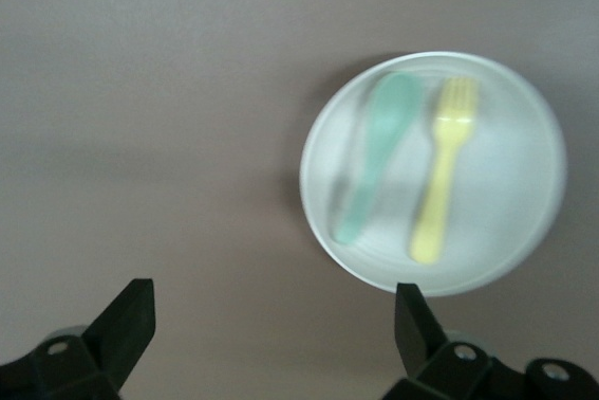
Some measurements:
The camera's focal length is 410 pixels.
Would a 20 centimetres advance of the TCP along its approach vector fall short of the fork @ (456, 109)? Nope
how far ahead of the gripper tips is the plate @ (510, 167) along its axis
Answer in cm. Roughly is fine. 17 centimetres
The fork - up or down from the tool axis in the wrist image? Up
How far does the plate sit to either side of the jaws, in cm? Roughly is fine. Right 18 centimetres
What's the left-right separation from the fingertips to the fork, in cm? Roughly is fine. Right 13 centimetres
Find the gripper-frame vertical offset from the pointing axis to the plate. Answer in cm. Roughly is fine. Up 3 centimetres
